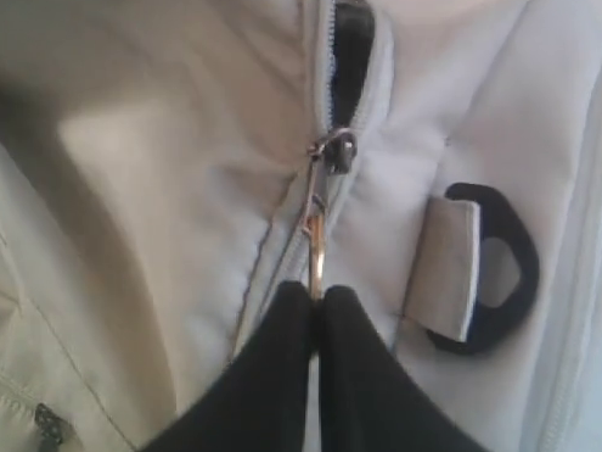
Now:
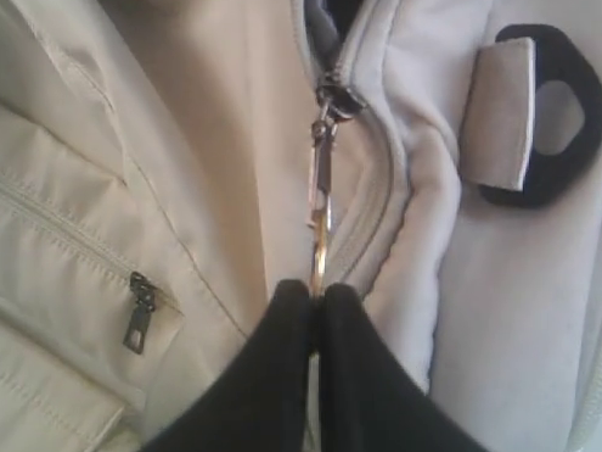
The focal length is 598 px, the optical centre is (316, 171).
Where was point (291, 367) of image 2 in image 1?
on the gripper
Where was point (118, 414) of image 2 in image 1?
out of view
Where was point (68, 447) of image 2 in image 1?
out of view
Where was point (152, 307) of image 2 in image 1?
[59, 440]
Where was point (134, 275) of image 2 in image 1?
[40, 407]
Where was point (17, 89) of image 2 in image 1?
out of view
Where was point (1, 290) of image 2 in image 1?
out of view
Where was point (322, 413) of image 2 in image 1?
on the gripper
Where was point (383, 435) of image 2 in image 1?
on the gripper
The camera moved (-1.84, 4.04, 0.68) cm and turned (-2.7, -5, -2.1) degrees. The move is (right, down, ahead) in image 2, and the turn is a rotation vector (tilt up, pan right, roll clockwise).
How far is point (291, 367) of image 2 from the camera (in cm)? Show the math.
In image 1: it moves with the camera, so can't triangulate
Depth by eye ≈ 8.5 cm
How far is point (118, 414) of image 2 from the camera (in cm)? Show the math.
In image 1: out of view, so can't triangulate
Depth by eye ≈ 31.7 cm
